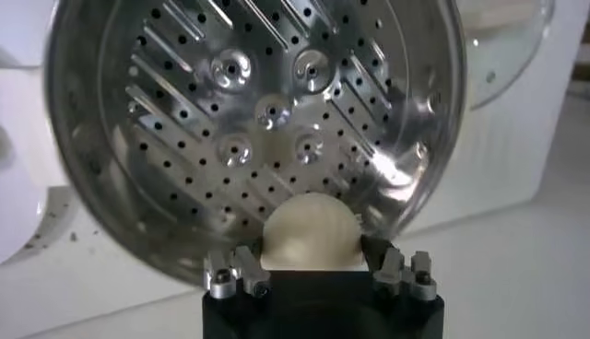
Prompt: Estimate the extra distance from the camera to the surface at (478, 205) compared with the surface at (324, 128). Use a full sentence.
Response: Subtracting the depth of the surface at (324, 128) from that of the surface at (478, 205) gives 321 millimetres.

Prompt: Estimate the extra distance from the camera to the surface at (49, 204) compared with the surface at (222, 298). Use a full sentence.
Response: Subtracting the depth of the surface at (222, 298) from that of the surface at (49, 204) gives 252 millimetres.

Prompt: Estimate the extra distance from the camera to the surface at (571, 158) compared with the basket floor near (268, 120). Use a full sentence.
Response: Subtracting the depth of the basket floor near (268, 120) from that of the surface at (571, 158) gives 516 millimetres.

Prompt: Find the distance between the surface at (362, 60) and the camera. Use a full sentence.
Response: The range from the camera to the surface at (362, 60) is 289 millimetres.

